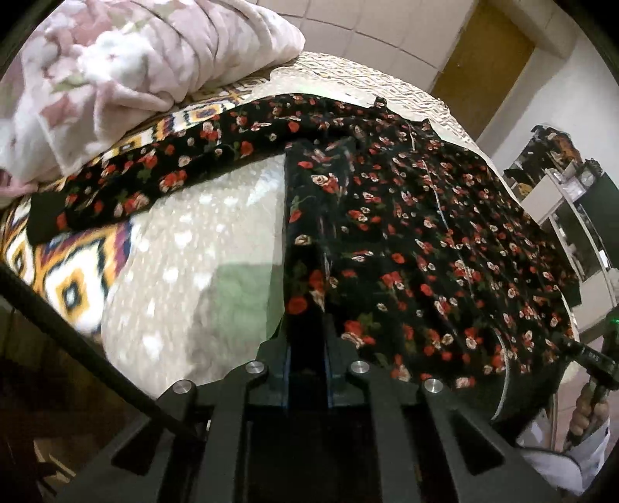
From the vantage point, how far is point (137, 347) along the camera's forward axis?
130 mm

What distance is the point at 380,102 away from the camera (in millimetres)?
465

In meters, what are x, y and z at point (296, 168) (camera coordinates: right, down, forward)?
(-0.012, -0.091, 0.228)

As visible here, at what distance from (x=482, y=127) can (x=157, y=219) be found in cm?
358.8

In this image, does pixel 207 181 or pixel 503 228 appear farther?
pixel 503 228

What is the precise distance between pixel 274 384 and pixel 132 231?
19.7 centimetres

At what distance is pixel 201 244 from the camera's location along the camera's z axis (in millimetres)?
191

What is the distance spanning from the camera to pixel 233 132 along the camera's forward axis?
262 mm

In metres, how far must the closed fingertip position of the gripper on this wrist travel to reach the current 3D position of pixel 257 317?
0.06

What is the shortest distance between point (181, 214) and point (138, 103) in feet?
0.74

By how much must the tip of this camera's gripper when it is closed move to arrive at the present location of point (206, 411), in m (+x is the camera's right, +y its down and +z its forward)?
(-0.032, 0.014, -0.070)

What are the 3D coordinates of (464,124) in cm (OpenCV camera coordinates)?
(200.8, -172.7, 218.2)

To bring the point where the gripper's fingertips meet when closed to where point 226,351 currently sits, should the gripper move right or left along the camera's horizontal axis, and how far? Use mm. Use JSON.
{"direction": "left", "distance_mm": 58}

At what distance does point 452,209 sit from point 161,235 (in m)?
0.38

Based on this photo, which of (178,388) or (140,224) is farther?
(140,224)

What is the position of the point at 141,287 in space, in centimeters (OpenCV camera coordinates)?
(-13.1, 2.2, 15.3)

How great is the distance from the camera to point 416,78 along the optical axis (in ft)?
4.97

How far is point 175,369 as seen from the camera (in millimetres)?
133

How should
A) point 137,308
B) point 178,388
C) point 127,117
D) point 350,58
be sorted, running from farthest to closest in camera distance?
point 350,58 → point 127,117 → point 137,308 → point 178,388

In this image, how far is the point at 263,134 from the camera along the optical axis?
10.17 inches

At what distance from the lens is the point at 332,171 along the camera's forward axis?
238mm

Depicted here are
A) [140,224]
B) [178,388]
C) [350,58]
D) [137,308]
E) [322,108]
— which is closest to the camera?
[178,388]

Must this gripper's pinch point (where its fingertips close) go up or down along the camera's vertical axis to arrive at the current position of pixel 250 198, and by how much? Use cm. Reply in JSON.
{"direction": "up", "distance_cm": 9.8}

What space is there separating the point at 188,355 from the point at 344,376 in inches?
4.73

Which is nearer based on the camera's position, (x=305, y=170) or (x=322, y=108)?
(x=305, y=170)

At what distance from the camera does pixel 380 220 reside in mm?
247

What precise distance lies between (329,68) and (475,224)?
917mm
